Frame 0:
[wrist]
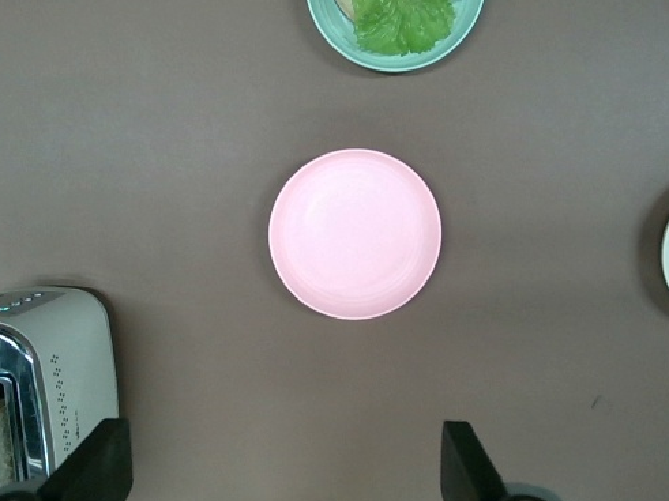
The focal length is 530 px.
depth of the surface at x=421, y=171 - 624 mm
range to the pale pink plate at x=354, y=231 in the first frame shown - 631 mm
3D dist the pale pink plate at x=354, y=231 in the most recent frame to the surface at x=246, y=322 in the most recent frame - 173 mm
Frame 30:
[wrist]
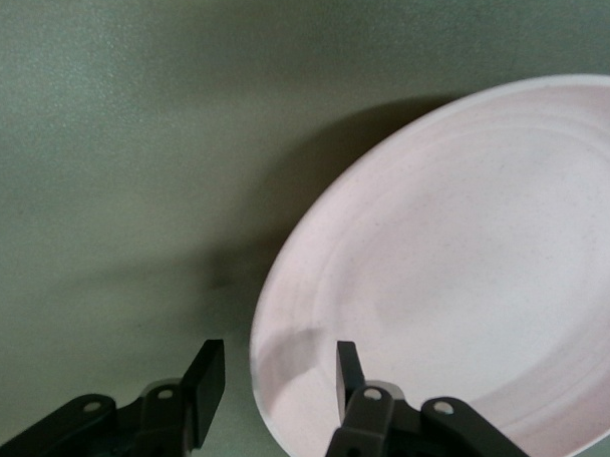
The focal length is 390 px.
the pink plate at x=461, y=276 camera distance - 169 mm
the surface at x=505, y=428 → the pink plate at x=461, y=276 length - 98 mm
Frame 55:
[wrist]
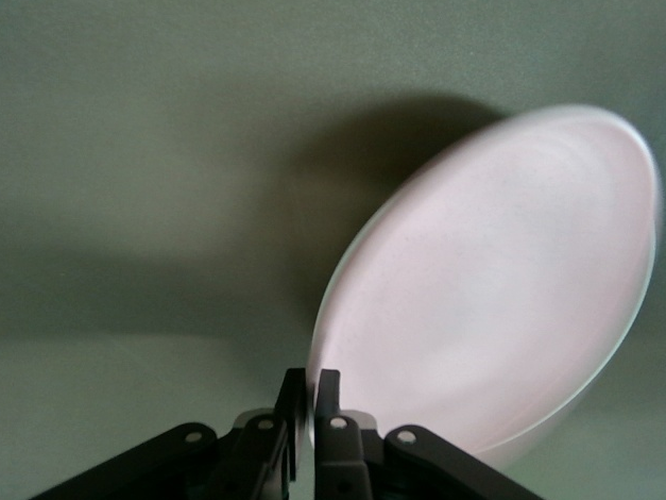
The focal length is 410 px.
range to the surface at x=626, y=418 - 327 mm
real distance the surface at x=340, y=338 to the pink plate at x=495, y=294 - 73 mm
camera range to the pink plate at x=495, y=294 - 178 mm
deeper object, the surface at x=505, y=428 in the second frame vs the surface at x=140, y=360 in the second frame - The surface at x=505, y=428 in the second frame
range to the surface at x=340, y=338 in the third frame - 156 mm
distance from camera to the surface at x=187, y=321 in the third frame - 192 mm
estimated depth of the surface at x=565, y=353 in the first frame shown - 658 mm
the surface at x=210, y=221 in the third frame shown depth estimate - 174 mm
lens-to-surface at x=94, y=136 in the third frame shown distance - 150 mm
